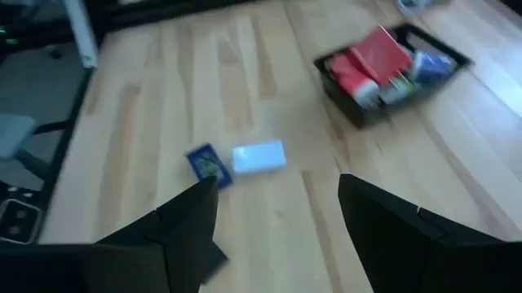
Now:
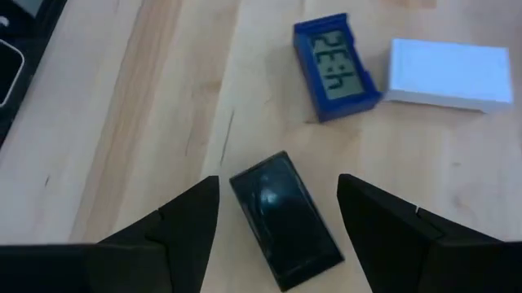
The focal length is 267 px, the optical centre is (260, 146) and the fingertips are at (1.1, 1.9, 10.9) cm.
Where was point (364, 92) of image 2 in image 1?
[224, 176]
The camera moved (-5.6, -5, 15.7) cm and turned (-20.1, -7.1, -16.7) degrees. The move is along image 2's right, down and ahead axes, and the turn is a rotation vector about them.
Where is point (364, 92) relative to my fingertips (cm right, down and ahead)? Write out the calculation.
Same point in image 1: (224, 176)
Lens distortion: small
Without the rotation = (224, 176) rotated by (20.1, 7.1, 16.7) degrees = (263, 75)
Parallax in x = 263 - 364 = -101 px
Pixels from centre = 263 - 260 = 3 px
Depth = (focal length * move right - pixels from centre * move ahead) / parallax = (267 * (-5.6) - 3 * 15.7) / (-101) = (-1495.2 - 47.1) / (-101) = -1542.3 / (-101) = 15.3 cm
Right of the camera = (x - centre x) * depth / focal length = (364 - 260) * 15.3 / 267 = 6.0 cm
Down from the camera = (y - centre y) * depth / focal length = (92 - 146) * 15.3 / 267 = -3.1 cm
From the fingertips = (right, down, depth) - fingertips = (6.0, -3.1, 15.3) - (1.1, 1.9, 10.9) = (4.9, -5.0, 4.4) cm
Is that point where the fingertips would close? no
